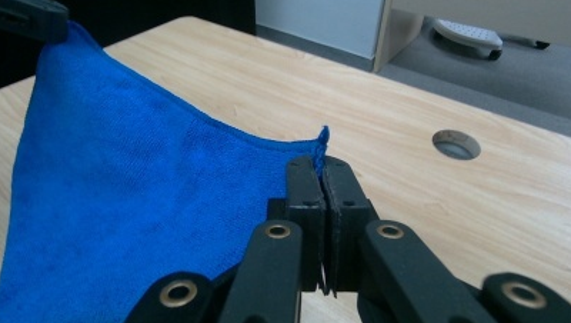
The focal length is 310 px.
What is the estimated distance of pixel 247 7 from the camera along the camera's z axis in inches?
58.90

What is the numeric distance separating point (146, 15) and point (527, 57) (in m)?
1.910

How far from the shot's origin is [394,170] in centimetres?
31.2

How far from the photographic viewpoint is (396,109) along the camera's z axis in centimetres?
38.4

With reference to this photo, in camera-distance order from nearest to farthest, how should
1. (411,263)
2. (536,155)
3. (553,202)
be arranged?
1. (411,263)
2. (553,202)
3. (536,155)

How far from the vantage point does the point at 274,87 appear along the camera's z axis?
426 millimetres

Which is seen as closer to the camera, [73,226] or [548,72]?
[73,226]

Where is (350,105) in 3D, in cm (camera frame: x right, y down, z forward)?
(8.2, -7.2, 39.3)

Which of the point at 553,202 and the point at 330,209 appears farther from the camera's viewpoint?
the point at 553,202

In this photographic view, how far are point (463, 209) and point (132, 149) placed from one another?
0.903ft

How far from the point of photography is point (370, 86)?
1.386ft

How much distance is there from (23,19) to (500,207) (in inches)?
15.62

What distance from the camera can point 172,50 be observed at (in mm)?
515

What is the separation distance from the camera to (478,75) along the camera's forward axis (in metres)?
1.518

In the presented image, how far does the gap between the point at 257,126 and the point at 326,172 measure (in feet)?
0.909

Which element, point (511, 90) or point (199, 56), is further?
point (511, 90)

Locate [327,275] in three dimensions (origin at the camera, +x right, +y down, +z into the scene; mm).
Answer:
(11, 30, 82)

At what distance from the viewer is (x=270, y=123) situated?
370 millimetres

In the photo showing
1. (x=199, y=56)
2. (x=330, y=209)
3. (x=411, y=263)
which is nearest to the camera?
(x=411, y=263)

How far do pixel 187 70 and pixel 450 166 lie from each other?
37.7cm

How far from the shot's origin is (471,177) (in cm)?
30.3

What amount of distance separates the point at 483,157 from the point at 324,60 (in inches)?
10.30

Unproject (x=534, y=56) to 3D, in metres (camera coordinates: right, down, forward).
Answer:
(1.330, -0.561, 1.632)
